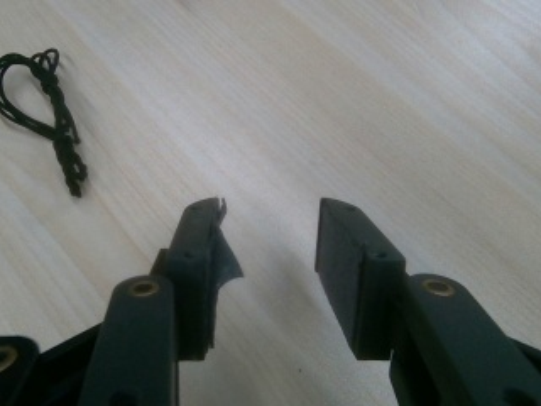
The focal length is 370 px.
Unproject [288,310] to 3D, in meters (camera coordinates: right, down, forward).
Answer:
(0.006, 0.035, 0.122)

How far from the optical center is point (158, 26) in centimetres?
16.3

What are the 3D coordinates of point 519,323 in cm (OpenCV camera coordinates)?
(8.1, 4.0, 12.7)

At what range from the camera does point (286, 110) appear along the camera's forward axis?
0.495ft

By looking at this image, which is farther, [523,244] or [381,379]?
[523,244]

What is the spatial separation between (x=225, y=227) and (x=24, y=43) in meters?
0.126

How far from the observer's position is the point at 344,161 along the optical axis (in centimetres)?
14.4

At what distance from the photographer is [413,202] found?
0.140 metres

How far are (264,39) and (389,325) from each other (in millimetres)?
135

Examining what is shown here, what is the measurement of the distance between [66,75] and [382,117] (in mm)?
134

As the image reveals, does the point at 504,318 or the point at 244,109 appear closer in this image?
the point at 504,318

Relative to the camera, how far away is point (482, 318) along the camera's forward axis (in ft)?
0.199

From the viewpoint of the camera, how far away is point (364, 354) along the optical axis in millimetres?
74

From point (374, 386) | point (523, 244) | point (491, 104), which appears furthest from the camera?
point (491, 104)

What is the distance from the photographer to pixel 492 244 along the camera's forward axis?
13.7cm

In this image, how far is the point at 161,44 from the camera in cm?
15.9

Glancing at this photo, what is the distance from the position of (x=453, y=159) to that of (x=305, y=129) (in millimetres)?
58

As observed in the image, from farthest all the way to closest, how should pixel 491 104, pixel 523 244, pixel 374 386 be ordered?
pixel 491 104, pixel 523 244, pixel 374 386

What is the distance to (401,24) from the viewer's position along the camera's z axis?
17.3 centimetres

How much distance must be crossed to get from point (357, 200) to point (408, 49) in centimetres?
7.8

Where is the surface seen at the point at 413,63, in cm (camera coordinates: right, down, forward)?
(6.1, -6.1, 16.5)
